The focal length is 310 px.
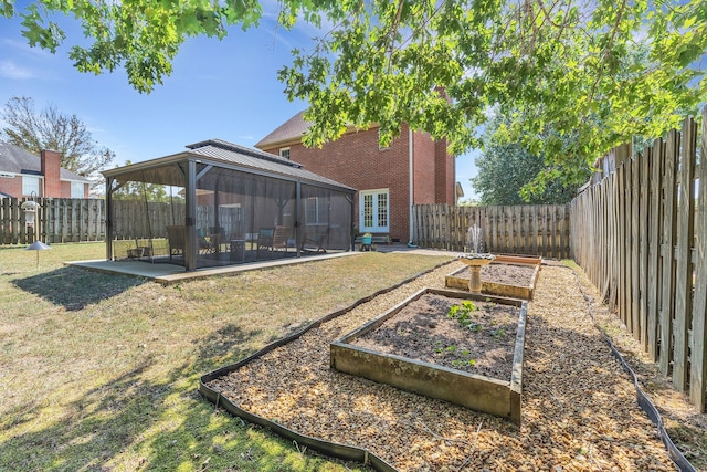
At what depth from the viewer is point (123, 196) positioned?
27.7 feet

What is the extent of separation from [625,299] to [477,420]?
3030 mm

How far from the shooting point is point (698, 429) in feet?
6.19

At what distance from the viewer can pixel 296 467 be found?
168 centimetres

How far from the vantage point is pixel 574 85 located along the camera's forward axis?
484 centimetres

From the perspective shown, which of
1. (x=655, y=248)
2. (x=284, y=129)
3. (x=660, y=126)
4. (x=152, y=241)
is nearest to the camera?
(x=655, y=248)

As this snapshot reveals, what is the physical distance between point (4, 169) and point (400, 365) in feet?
107

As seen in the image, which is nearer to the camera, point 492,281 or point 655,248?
point 655,248

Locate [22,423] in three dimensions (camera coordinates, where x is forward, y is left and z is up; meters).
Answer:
(2.09, 2.24, -1.27)

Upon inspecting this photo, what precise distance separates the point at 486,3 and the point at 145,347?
6.23 metres

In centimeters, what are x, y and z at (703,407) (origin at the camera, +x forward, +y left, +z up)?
(203, -230, -113)

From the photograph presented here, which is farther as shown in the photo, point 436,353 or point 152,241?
point 152,241

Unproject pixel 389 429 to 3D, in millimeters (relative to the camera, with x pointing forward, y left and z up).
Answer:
(1971, -229, -1236)

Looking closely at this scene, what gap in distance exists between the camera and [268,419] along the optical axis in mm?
2049

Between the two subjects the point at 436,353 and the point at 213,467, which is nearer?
the point at 213,467

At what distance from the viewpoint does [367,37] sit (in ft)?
17.6

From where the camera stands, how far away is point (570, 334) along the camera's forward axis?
141 inches

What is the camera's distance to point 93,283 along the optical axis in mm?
5996

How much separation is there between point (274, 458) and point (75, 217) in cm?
1824

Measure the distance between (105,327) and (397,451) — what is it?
4084 mm

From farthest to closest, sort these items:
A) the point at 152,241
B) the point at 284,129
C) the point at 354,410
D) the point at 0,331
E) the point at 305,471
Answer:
the point at 284,129 > the point at 152,241 > the point at 0,331 > the point at 354,410 > the point at 305,471

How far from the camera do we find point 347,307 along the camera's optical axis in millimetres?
4625

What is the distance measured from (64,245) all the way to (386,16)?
15.9 m
